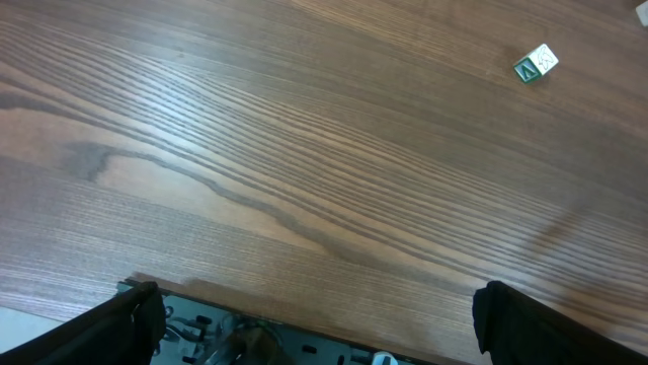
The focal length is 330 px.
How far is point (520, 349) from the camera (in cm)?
8.0
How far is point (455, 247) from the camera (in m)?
0.388
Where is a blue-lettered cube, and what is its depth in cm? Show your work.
Position in the image: (539, 61)
Opposite edges: (528, 54), (543, 74)
Apparent size = sqrt((543 - 528)^2 + (74 - 54)^2) = 25 px
True size ≈ 2.9 cm
Depth = focal length * true size / apparent size = 330 * 2.9 / 25 = 38.3 cm
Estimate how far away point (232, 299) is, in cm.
35.5
